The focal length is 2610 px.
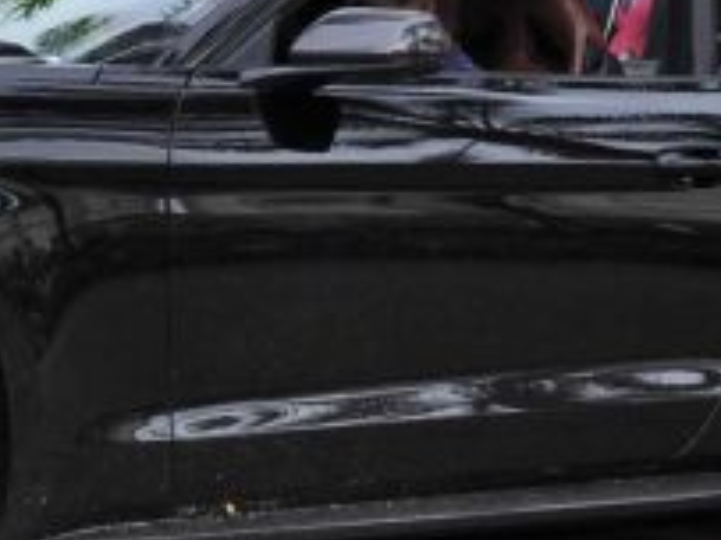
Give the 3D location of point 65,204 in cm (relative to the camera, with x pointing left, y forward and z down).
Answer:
(48, 421, -11)

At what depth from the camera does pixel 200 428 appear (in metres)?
4.38

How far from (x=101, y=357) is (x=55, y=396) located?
0.11 meters

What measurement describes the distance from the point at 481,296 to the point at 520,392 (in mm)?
202

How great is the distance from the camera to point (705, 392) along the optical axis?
16.9ft

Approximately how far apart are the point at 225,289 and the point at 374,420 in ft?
1.34

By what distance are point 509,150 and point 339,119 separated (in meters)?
0.40

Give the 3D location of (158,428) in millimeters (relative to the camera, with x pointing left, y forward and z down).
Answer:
(335, 4330, 263)

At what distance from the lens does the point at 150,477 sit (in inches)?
170

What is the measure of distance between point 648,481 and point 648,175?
590mm

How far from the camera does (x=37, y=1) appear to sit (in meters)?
4.87

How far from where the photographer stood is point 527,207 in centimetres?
483

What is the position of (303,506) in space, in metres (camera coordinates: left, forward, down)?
(0.10, 4.56, 0.41)

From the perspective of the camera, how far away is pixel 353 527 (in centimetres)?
461

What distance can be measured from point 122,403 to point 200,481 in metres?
0.21

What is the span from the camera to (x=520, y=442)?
4842 mm

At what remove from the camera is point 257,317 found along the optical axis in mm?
4437

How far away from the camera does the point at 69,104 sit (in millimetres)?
4286
